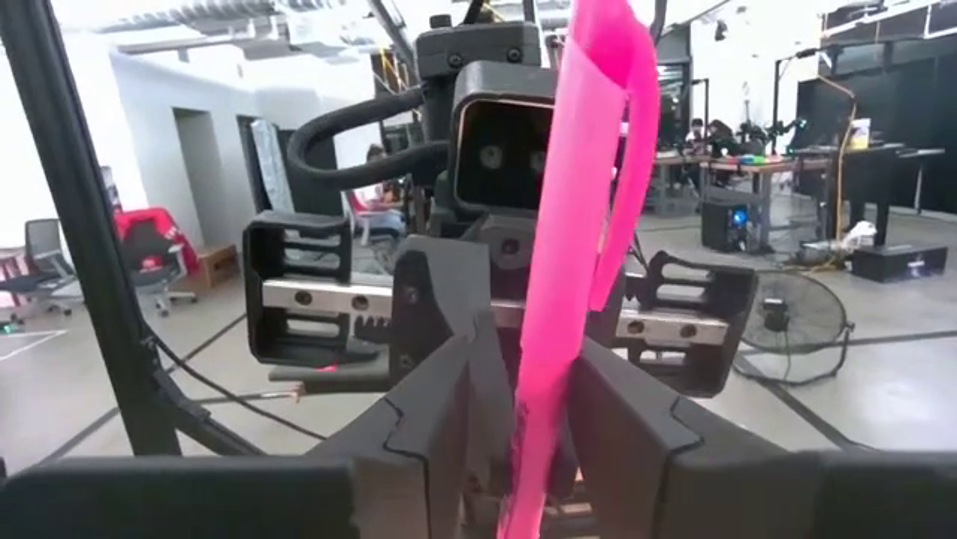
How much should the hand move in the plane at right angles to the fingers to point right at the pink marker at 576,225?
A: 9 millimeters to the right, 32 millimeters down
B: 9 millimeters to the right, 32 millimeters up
B
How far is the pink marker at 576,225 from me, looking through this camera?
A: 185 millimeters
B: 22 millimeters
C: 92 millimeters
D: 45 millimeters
C
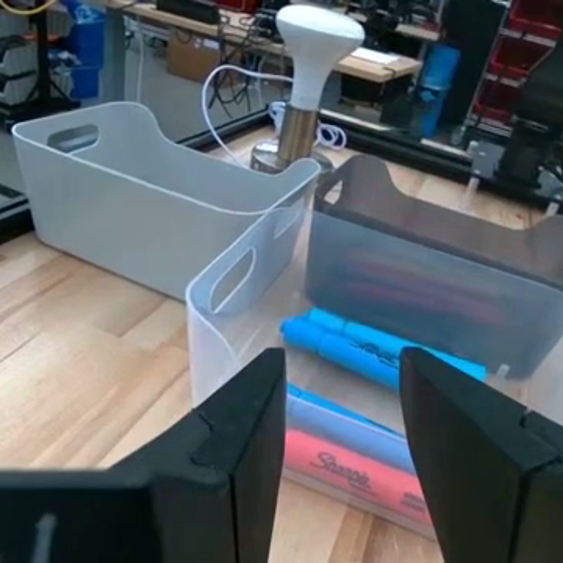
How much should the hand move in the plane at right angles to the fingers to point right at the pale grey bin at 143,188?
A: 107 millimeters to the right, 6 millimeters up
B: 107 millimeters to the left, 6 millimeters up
B
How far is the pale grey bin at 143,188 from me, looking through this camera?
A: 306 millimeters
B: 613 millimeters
A
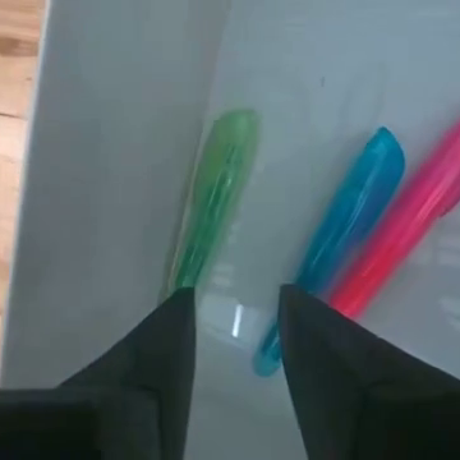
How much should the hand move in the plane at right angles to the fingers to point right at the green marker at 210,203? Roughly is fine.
7 millimeters to the left, 12 millimeters up
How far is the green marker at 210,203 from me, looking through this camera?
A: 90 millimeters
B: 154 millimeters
B
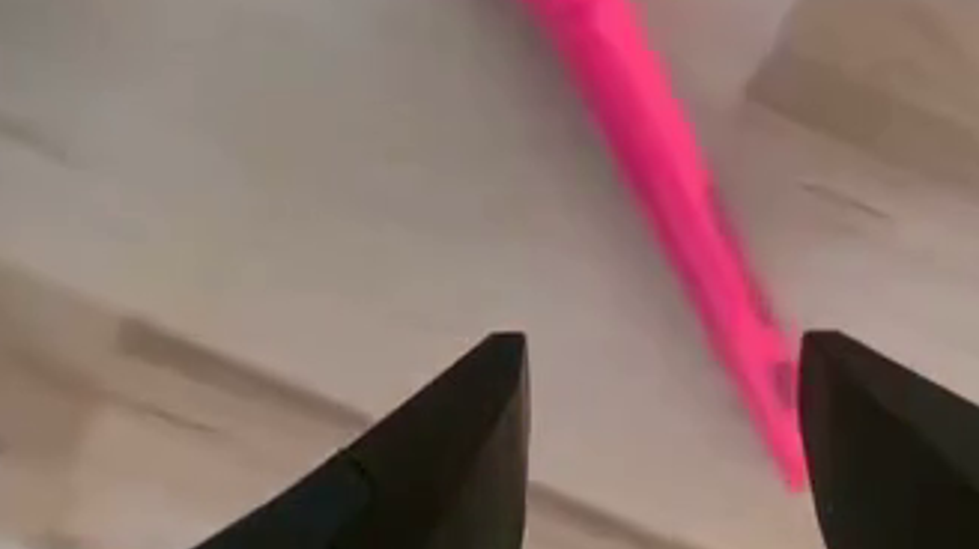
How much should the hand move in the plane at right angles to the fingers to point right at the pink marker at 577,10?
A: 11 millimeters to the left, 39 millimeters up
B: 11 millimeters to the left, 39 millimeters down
A
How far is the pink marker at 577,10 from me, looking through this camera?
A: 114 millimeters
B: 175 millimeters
A
